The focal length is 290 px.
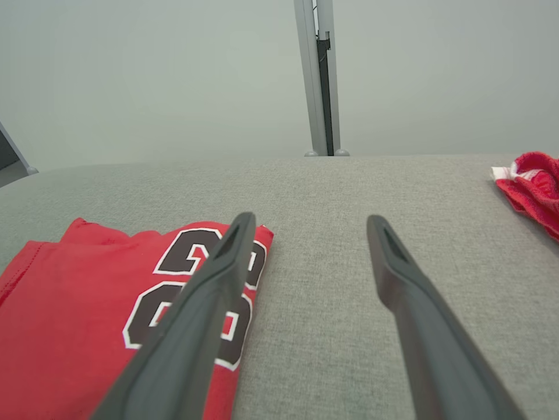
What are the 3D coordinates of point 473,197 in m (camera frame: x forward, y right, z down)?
(0.256, 0.189, -0.012)

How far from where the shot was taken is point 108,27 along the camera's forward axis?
678mm

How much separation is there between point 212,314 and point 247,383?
0.371 feet

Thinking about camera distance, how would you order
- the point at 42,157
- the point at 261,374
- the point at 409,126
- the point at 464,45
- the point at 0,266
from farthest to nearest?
the point at 42,157 > the point at 409,126 > the point at 464,45 > the point at 0,266 > the point at 261,374

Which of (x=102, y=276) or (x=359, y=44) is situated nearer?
(x=102, y=276)

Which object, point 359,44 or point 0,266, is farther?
point 359,44

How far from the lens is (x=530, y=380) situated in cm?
12.8

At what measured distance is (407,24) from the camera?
0.51 meters

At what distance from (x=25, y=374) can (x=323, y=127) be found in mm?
644

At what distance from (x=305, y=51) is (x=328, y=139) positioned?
208 millimetres

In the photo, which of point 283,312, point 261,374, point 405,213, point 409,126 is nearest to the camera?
point 261,374

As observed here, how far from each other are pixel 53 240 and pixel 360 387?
1.113 feet

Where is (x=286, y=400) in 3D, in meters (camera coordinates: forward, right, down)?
(0.150, 0.004, 0.100)

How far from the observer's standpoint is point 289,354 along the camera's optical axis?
16.7cm

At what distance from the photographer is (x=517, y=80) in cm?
50.3

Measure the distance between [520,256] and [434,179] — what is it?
131 millimetres

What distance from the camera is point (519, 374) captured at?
13.1cm

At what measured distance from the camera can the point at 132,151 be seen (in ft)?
2.84

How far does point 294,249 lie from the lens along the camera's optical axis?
239 millimetres

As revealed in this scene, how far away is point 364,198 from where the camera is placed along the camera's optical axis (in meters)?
0.28

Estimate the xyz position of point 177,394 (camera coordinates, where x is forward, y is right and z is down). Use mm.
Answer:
(57, -20, 36)

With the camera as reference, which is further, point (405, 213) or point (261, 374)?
point (405, 213)

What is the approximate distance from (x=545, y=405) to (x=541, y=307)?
61mm
